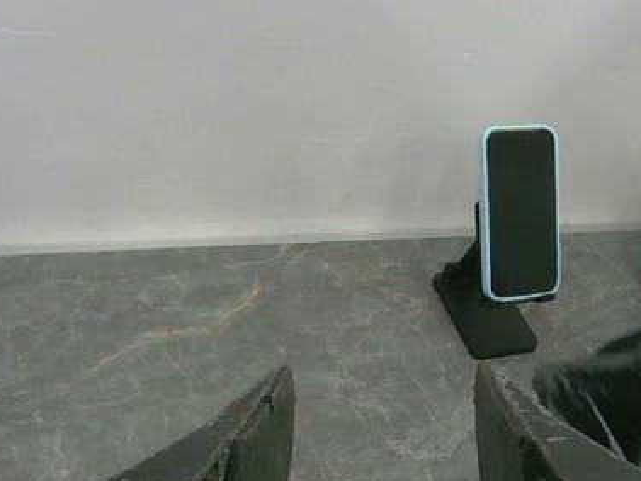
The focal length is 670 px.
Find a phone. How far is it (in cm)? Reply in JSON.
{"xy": [521, 182], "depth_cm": 57.6}
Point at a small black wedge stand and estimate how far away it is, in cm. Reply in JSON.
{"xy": [493, 330], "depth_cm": 64.2}
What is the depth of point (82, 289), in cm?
61.0
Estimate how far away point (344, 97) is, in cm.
64.3
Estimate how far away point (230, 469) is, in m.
0.09
